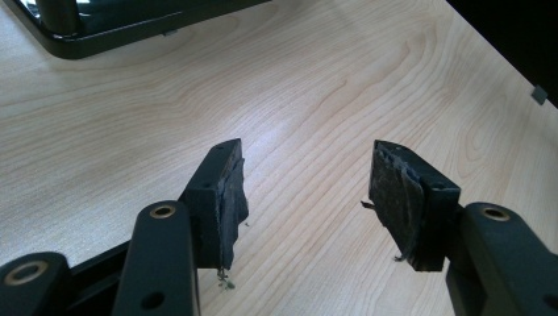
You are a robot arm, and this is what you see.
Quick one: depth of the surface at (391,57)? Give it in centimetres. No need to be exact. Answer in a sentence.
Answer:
The camera is separated from the surface at (391,57) by 30 cm.
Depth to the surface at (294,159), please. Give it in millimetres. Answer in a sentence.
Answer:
The surface at (294,159) appears at a camera distance of 188 mm.
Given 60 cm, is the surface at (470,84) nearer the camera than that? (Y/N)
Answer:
Y.
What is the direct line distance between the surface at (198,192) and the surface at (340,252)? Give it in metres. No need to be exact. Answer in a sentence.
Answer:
A string stretched from the surface at (198,192) to the surface at (340,252) would measure 0.12 m.
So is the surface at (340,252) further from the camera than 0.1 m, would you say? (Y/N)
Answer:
Y.
